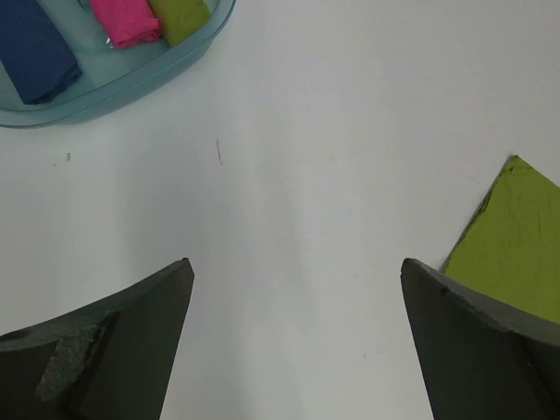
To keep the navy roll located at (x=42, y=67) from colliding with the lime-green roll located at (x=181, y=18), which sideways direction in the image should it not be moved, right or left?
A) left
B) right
B
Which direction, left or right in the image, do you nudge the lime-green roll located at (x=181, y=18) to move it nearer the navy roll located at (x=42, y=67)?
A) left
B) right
A
